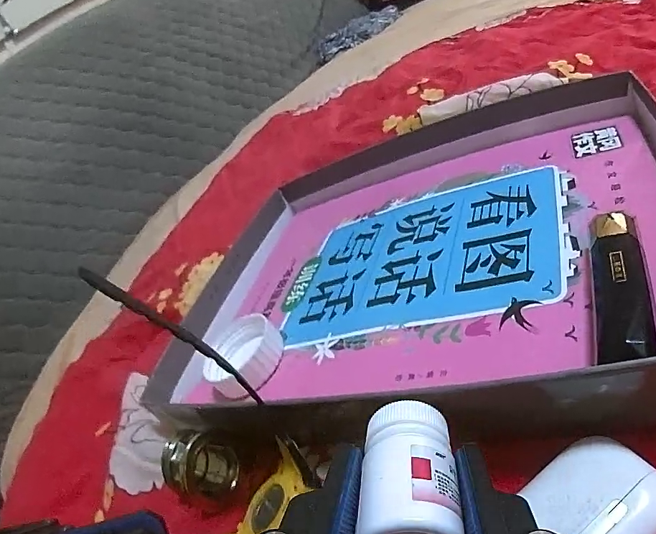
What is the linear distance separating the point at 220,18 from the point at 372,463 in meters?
1.357

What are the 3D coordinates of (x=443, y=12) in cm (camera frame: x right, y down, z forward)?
(26.6, -68.8, 101.3)

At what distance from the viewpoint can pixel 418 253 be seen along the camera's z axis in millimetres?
239

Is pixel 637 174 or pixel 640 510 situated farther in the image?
pixel 637 174

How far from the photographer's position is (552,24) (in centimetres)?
45.0

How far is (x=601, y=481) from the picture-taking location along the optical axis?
9.5 centimetres

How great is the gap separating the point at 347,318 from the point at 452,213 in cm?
8.7

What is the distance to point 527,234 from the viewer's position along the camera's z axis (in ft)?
0.655

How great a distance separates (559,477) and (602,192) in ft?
0.494

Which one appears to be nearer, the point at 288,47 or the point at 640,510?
the point at 640,510

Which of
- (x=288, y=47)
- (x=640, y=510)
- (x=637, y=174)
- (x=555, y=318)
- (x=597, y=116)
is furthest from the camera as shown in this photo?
(x=288, y=47)

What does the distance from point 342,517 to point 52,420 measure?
0.448 m

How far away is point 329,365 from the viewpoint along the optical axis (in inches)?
8.44

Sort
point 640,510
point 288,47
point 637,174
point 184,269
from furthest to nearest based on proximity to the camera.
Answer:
point 288,47 > point 184,269 > point 637,174 > point 640,510

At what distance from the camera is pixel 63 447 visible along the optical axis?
0.339m

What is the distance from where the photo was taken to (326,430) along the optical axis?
0.172m

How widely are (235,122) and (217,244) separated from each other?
2.437ft

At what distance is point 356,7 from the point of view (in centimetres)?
165.2

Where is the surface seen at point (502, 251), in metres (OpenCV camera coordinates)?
(0.083, -0.009, 0.202)

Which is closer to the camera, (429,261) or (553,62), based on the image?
(429,261)

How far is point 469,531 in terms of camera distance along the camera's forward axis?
78mm

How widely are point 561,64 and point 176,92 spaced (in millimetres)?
907

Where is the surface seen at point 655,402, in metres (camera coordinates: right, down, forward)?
(0.092, 0.036, 0.096)
